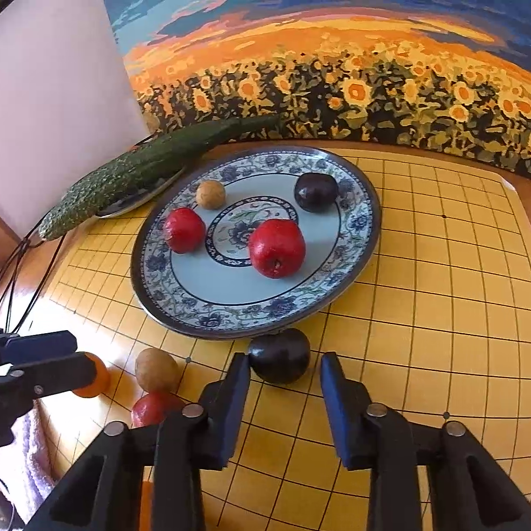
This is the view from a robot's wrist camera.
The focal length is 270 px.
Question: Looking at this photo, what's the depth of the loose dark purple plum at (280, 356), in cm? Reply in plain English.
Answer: From the viewpoint of this photo, the loose dark purple plum at (280, 356) is 11.3 centimetres away.

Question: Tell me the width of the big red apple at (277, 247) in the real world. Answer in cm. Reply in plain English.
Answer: The true width of the big red apple at (277, 247) is 3.0 centimetres.

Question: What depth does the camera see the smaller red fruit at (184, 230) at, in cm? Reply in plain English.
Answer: The estimated depth of the smaller red fruit at (184, 230) from the camera is 16.0 centimetres.

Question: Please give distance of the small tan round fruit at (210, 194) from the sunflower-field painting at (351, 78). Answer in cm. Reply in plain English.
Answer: The estimated distance from the sunflower-field painting at (351, 78) to the small tan round fruit at (210, 194) is 17.0 centimetres.

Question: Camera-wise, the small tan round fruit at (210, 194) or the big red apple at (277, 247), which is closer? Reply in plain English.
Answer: Comparing the small tan round fruit at (210, 194) and the big red apple at (277, 247), the smaller distance from the camera belongs to the big red apple.

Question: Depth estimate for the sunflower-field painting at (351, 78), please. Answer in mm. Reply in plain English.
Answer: Relative to the camera, the sunflower-field painting at (351, 78) sits at a depth of 183 millimetres.

